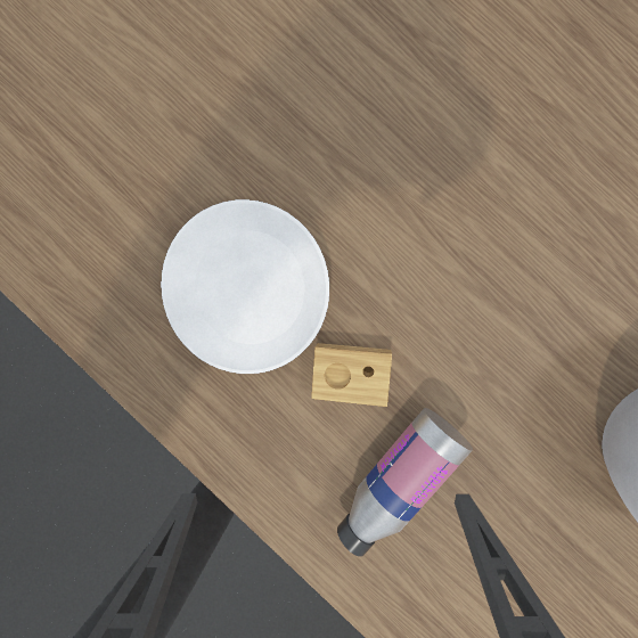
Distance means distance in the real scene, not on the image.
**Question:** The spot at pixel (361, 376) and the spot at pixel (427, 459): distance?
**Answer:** 7.8 cm.

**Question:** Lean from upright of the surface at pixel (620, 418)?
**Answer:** 17 deg.

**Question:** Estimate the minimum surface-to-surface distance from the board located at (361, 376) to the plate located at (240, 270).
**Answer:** 0.5 cm.

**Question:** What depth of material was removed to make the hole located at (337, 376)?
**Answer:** 0.7 cm.

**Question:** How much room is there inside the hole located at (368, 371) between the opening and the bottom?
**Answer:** 1.6 cm.

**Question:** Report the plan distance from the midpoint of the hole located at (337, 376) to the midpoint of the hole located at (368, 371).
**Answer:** 2.5 cm.

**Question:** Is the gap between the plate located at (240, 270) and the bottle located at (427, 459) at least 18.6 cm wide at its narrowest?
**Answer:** No.

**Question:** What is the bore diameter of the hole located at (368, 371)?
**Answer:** 0.9 cm.

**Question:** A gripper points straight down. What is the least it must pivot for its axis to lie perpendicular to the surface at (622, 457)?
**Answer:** 80 deg.

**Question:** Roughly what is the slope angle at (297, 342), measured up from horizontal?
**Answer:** 39 deg.

